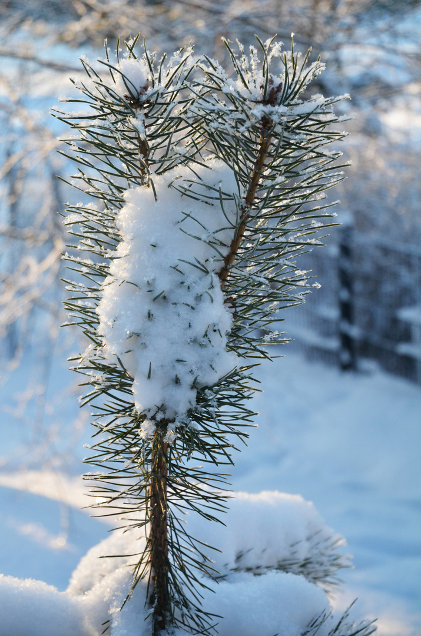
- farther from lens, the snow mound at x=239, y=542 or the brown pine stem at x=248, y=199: the snow mound
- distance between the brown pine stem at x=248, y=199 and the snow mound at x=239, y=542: 279 millimeters
